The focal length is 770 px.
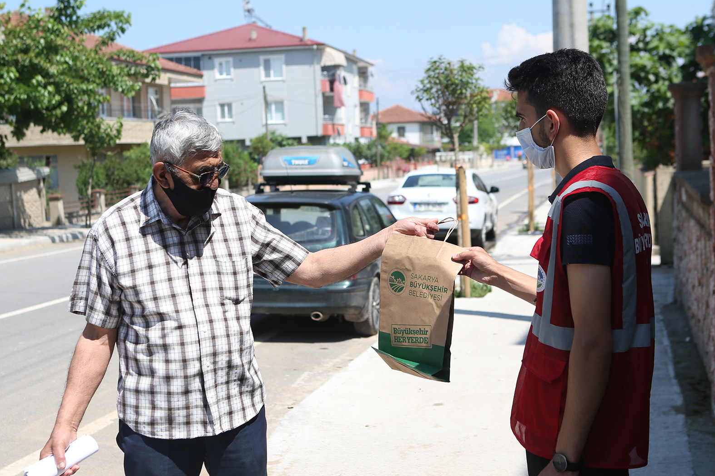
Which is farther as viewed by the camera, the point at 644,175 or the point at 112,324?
the point at 644,175

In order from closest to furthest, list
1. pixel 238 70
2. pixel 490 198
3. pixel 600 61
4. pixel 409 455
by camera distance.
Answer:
pixel 409 455 → pixel 600 61 → pixel 490 198 → pixel 238 70

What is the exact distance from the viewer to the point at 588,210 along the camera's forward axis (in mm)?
1992

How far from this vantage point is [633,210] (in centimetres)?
205

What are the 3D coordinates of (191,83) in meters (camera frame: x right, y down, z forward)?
(-10.89, -10.17, 50.20)

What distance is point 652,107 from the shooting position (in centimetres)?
1341

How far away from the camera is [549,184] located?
150ft

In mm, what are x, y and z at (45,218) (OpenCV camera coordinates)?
(-10002, -634, 24506)

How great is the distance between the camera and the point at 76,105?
1950 centimetres

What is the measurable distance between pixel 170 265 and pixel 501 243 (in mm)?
14025

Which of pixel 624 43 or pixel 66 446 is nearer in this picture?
pixel 66 446

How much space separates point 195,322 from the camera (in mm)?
2509

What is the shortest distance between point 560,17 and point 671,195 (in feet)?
15.5

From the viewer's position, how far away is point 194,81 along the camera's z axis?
4734 cm

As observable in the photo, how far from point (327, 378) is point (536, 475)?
4.52 meters

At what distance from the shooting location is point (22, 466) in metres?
4.74

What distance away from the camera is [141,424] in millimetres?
2485

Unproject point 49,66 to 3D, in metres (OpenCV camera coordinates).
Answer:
(-7.63, -4.24, 18.85)

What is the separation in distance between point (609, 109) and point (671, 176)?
4967 millimetres

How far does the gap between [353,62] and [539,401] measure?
68.1 m

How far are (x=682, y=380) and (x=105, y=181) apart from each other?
26126mm

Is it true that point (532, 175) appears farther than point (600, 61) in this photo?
Yes

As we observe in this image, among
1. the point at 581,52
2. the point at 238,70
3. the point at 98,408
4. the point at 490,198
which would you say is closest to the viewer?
the point at 581,52
